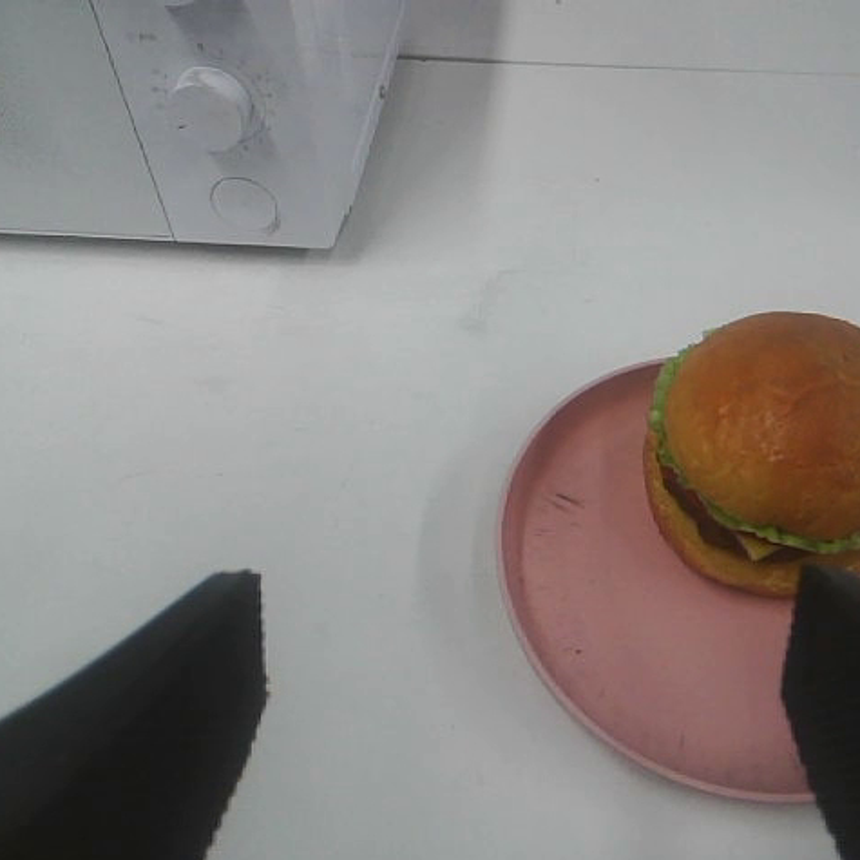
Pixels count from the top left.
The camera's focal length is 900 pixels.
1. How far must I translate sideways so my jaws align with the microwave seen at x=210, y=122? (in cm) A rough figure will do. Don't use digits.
Left: fourteen centimetres.
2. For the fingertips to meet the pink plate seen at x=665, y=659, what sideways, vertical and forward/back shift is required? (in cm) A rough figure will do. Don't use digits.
Right: six centimetres, down: fifteen centimetres, forward: twenty centimetres.
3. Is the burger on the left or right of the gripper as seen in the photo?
Right.
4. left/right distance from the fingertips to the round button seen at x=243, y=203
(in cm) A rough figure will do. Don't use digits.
Left: fourteen centimetres.
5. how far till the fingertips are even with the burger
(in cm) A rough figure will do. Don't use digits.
Eighteen centimetres.
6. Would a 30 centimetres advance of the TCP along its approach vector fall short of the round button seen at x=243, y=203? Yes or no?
Yes.
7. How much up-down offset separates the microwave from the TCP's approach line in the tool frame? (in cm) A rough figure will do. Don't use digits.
Up: four centimetres.
